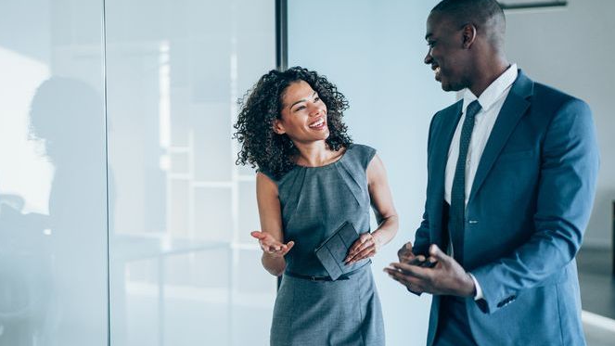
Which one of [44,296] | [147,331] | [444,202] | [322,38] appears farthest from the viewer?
[322,38]

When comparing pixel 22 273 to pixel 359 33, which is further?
pixel 359 33

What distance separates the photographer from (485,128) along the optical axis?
167 cm

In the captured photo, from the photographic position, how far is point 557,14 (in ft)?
33.7

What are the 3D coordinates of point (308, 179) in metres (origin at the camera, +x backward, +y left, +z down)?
(-2.15, 0.00, 0.02)

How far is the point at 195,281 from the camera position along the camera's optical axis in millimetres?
2756

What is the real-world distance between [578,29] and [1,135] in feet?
33.2

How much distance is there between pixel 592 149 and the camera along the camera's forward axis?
4.86 feet

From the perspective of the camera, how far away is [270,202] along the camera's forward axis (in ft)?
7.06

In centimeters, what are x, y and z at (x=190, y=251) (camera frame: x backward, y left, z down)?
(-271, 52, 35)

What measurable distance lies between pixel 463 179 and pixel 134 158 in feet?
4.35

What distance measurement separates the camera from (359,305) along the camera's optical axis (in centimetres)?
211

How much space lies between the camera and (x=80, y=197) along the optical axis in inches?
86.4

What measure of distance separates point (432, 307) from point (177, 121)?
4.49 feet

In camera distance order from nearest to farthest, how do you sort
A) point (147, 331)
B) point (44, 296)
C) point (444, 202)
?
point (444, 202) → point (44, 296) → point (147, 331)

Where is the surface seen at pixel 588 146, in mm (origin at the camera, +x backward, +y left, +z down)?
(-1474, -675, -65)

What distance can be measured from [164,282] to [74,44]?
1.04m

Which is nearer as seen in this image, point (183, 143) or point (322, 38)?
point (183, 143)

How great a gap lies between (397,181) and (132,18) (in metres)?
1.88

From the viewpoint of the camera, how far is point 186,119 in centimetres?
266

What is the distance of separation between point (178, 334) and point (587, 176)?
1.87 meters

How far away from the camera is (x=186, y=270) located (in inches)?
106

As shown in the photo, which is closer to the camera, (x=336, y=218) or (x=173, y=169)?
(x=336, y=218)
